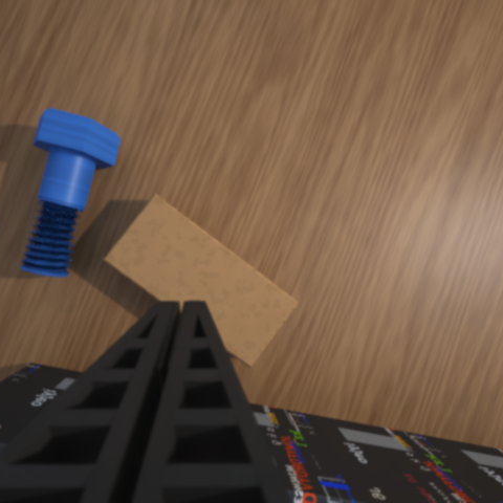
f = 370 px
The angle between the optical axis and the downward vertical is 7 deg.
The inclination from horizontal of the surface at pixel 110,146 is 60 deg.
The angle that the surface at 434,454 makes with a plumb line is 0 deg.
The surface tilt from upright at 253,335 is 90 deg.
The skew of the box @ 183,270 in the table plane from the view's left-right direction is 37 deg.
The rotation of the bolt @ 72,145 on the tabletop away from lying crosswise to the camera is 77 deg.
